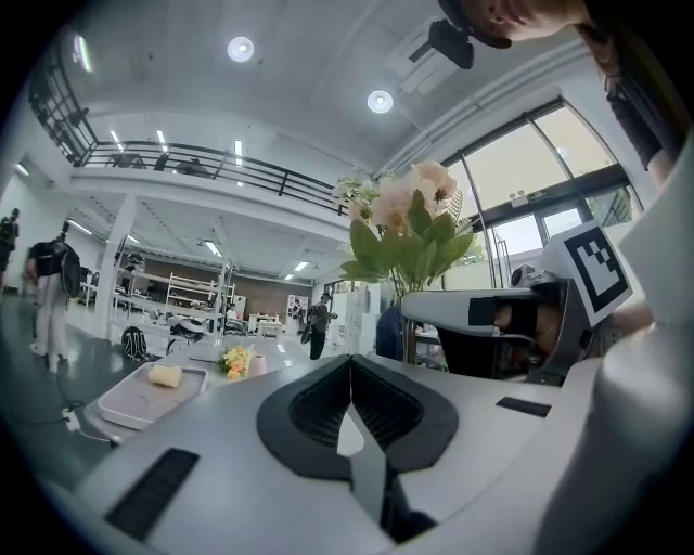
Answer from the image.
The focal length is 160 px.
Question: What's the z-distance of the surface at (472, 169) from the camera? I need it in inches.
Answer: 93.8 inches

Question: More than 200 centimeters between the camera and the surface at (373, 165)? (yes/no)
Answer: Yes

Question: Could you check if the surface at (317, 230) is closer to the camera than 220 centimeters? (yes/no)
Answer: No

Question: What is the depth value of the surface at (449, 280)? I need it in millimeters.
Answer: 2642 millimeters

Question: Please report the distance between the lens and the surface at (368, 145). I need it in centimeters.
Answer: 361.9 centimeters

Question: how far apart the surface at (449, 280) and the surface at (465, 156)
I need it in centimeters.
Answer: 262.2 centimeters

